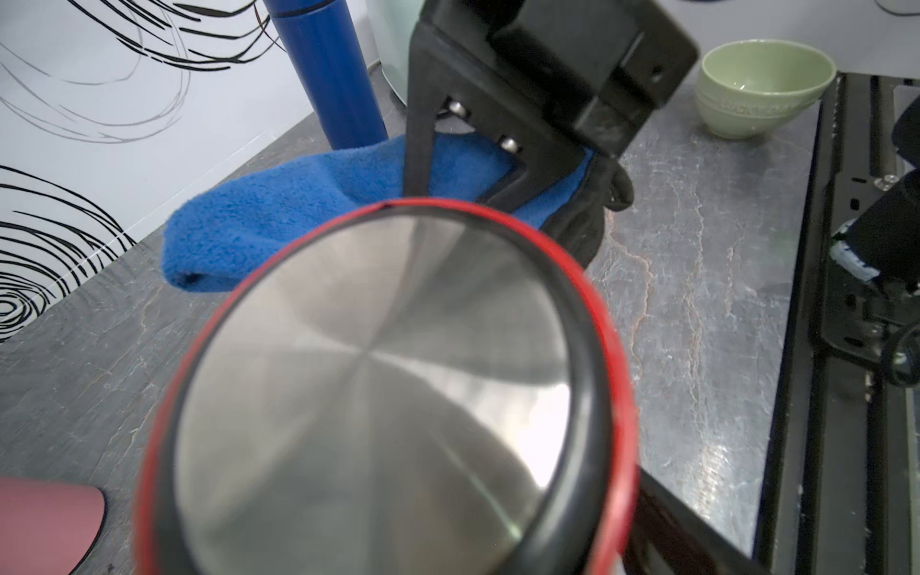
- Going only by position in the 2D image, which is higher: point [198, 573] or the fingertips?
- the fingertips
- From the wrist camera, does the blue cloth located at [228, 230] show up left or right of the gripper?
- left
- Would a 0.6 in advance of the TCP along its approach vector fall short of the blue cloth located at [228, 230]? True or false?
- true
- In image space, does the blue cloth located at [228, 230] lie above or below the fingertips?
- above
